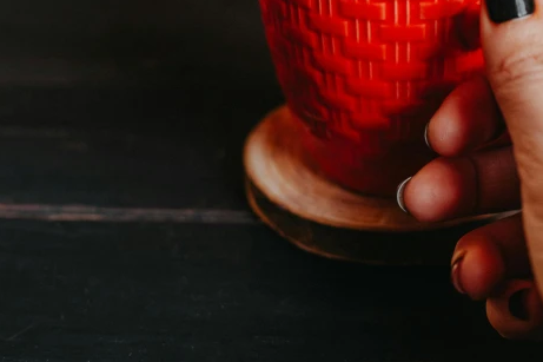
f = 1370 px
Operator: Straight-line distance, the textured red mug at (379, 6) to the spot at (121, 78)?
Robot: 6.0 inches or so.
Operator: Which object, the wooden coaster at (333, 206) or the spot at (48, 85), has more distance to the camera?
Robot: The more distant is the spot at (48, 85).
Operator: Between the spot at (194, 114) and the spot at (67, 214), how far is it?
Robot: Looks like 2.5 inches.
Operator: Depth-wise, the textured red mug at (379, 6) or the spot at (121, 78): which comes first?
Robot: The textured red mug at (379, 6) is the nearer one.
